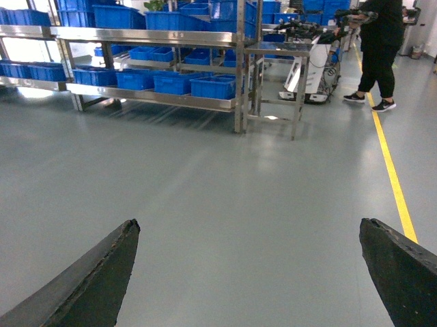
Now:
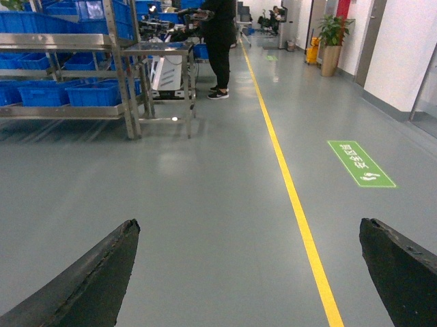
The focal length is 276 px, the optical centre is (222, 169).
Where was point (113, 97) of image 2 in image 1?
[228, 92]
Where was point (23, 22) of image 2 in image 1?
[169, 21]
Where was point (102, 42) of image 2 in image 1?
[229, 40]
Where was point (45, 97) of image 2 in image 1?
[172, 86]
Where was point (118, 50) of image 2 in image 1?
[242, 48]
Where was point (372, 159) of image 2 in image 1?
out of view
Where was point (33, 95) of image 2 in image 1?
[164, 83]
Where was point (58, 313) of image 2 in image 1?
on the gripper
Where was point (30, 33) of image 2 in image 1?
[172, 30]
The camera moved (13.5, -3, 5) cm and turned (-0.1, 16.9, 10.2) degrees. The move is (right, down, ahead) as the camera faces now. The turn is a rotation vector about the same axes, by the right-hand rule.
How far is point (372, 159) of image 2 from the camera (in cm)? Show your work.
Match in image 1: out of view, so can't triangulate
Depth ≈ 220.6 cm
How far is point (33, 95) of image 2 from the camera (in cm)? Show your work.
Match in image 1: (164, 83)
Lens distortion: small
Without the rotation = (164, 83) rotated by (0.1, -16.9, -10.2) degrees = (54, 93)
Parallax in x = 54 − 33 = 21 px
Pixels from centre = 54 − 222 = -168 px
Depth = (focal length × move right − pixels from centre × move ahead) / parallax = (276 × 13.5 − (-168) × 5) / 21 = (3726 − (-840)) / 21 = 4566 / 21 = 217.4 cm
